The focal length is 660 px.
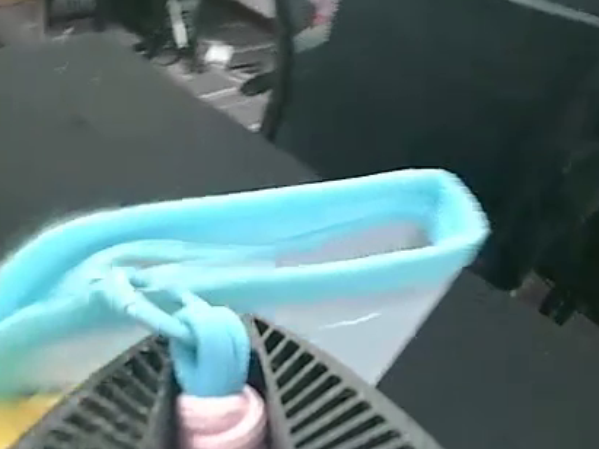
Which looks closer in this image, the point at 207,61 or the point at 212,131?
the point at 212,131

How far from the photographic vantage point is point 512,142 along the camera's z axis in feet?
2.342

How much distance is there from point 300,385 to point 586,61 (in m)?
0.619

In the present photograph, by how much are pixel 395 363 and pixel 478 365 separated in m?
0.059

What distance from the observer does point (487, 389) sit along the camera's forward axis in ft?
1.437

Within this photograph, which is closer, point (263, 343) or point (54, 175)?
point (263, 343)

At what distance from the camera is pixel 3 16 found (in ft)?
6.596

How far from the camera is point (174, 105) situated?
63.2 cm

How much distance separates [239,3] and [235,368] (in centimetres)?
248.4

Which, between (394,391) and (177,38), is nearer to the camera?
(394,391)

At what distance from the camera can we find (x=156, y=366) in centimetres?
11.4

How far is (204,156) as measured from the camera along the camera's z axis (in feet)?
1.894

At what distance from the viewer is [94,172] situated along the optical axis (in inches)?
20.66

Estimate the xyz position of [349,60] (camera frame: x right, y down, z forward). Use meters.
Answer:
(0.057, -0.191, 0.769)

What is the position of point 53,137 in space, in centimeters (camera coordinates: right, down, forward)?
(-20.8, -7.3, 54.9)

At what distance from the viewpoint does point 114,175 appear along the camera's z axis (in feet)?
1.736

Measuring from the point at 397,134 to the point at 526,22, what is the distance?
0.194 metres
